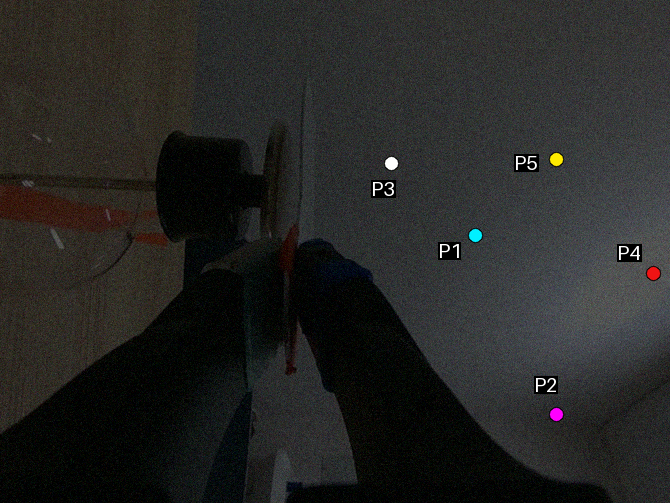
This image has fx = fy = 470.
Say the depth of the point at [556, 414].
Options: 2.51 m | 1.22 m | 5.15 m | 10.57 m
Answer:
2.51 m
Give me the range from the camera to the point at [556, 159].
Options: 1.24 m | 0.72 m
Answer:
1.24 m
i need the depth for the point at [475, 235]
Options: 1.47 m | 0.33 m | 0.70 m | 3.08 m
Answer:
1.47 m
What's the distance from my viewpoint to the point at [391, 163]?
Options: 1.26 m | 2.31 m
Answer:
1.26 m
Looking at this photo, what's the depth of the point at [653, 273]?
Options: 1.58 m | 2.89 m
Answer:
1.58 m
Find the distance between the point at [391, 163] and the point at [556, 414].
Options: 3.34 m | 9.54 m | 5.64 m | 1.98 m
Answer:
1.98 m
